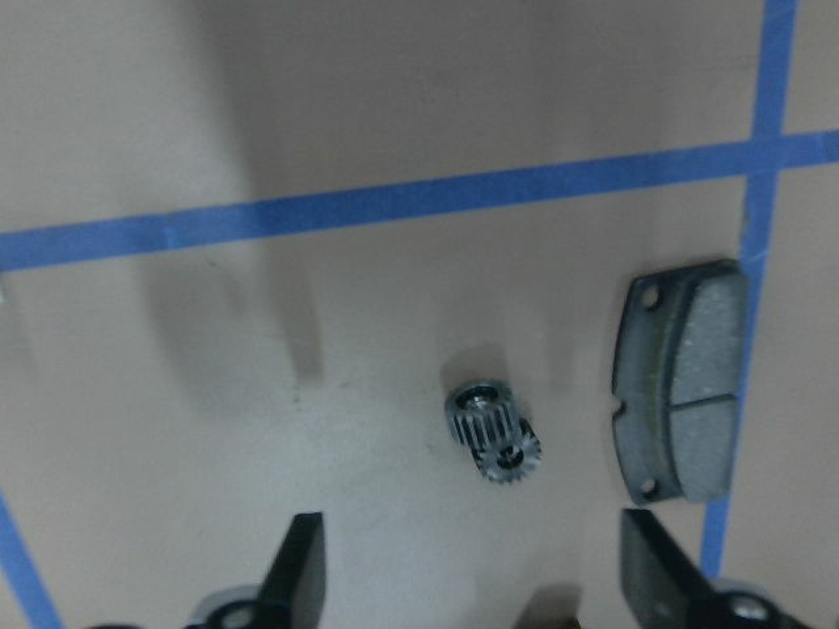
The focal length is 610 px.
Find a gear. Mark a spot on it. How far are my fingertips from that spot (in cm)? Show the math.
Where the fingertips would meet: at (470, 534), depth: about 16.0 cm
Gear: at (507, 461), depth: about 19.8 cm
Ahead = object depth - fingertip depth = 19.8 - 16.0 = 3.8 cm
Right of the fingertips: about 1.5 cm
Down from the fingertips: about -1.0 cm
Total distance = sqrt(ahead^2 + right^2 + down^2) = sqrt(3.8^2 + 1.5^2 + (-1.0)^2) = 4.2 cm
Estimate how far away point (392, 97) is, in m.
0.155
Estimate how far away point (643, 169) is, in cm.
17.5
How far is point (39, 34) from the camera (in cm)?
13.7
